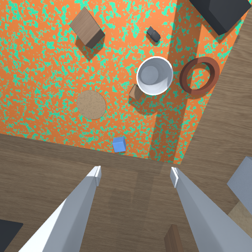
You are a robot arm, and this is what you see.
How far back from the lens is the plug at pixel x=153, y=35? Reply in plain English. Answer: From the viewpoint of this photo, the plug at pixel x=153, y=35 is 32.5 centimetres away.
distance camera point x=96, y=53
Reply in plain English. Answer: The camera sees point x=96, y=53 at a depth of 36.7 centimetres.
Give me the range from the camera to the coaster at pixel x=90, y=104. Reply in plain English. Answer: The estimated depth of the coaster at pixel x=90, y=104 from the camera is 42.8 centimetres.
